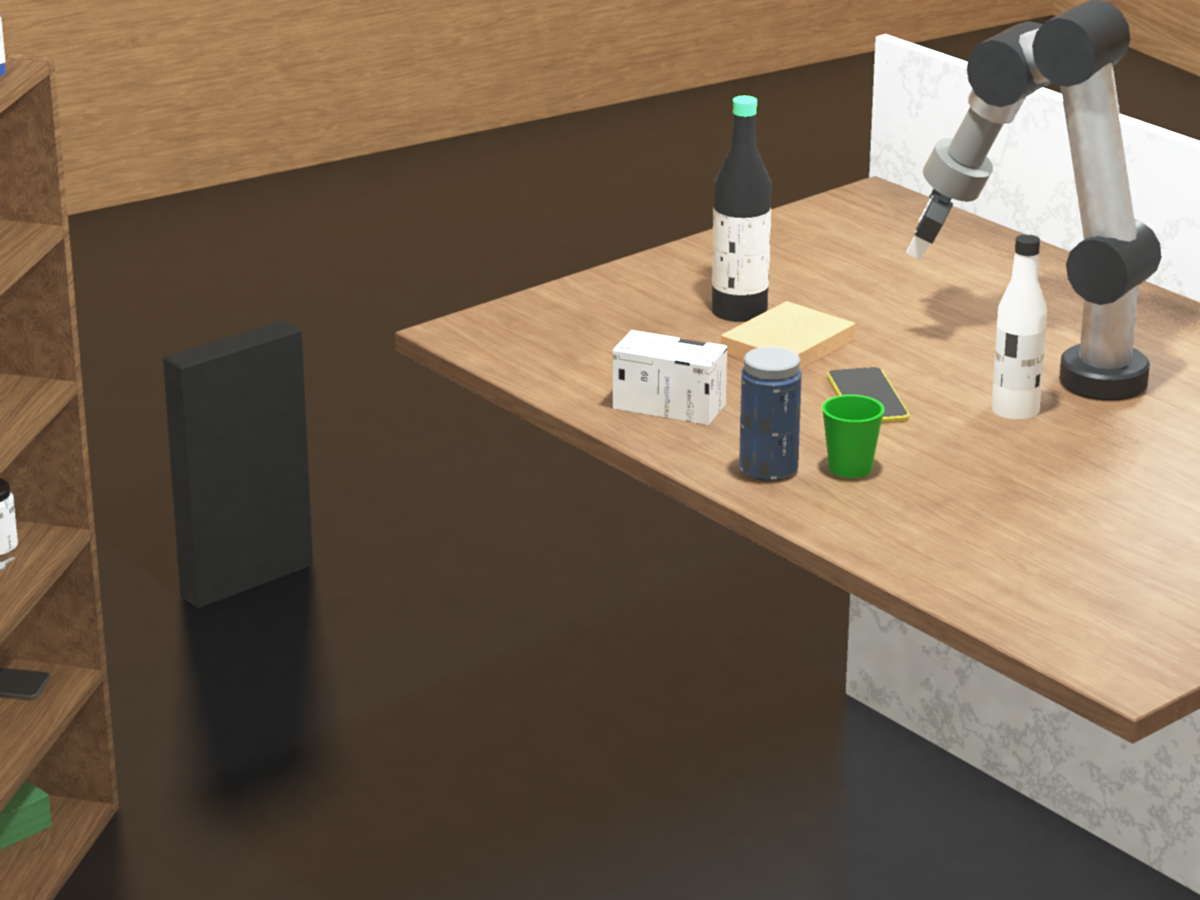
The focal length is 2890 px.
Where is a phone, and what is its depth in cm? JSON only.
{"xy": [870, 388], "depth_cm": 367.3}
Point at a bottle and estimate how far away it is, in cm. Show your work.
Position in the image: (741, 224)
Opposite edges: (739, 321), (745, 96)
Span in pixels = √((745 - 739)² + (321 - 96)²) = 225 px
Physical span ≈ 30.8 cm
Distance = focal length × physical span / span in pixels = 2890 × 30.8 / 225 = 395.6 cm
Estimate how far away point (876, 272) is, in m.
4.032
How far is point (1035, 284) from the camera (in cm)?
355.0
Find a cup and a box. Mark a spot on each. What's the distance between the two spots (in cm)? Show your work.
Cup: pixel (851, 433), depth ≈ 343.1 cm
Box: pixel (791, 333), depth ≈ 378.4 cm
Offset across the image ≈ 14.1 cm
Depth offset = 378.4 - 343.1 = 35.3 cm
Straight-line distance = √(offset across the image² + depth offset²) = √(14.1² + 35.3²) = 38.0 cm
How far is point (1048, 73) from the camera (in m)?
3.537
